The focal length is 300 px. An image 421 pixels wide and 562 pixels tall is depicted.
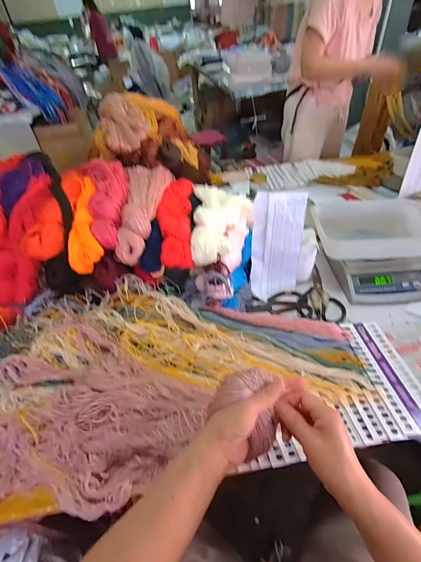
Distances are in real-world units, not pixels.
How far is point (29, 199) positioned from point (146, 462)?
567 mm

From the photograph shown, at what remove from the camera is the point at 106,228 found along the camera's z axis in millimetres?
608

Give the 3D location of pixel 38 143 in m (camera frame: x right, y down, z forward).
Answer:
(-1.240, -0.988, 2.141)

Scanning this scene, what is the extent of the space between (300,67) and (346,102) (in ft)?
0.901

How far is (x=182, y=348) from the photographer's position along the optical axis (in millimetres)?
593

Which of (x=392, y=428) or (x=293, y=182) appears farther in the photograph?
(x=293, y=182)

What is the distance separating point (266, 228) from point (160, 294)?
29.8 centimetres

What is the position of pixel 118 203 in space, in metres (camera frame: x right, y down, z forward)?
(-0.201, -0.169, 0.648)

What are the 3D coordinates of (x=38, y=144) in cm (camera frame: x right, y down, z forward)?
(-124.2, -98.1, 213.9)

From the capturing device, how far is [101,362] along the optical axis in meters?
0.547

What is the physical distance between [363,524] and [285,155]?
1.482m

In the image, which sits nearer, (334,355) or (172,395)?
(172,395)

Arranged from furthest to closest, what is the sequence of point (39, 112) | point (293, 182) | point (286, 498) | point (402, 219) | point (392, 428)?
point (39, 112)
point (293, 182)
point (286, 498)
point (402, 219)
point (392, 428)

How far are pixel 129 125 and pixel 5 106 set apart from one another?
1733mm

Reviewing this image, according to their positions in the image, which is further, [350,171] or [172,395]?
[350,171]

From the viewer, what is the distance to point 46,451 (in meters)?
0.492

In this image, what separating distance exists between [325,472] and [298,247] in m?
0.504

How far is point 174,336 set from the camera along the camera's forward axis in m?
0.621

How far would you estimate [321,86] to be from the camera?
1252mm

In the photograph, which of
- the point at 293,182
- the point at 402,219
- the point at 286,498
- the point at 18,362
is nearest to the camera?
the point at 18,362

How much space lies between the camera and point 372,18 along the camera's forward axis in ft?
3.890

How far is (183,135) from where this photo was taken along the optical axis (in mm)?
1057

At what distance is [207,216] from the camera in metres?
0.677
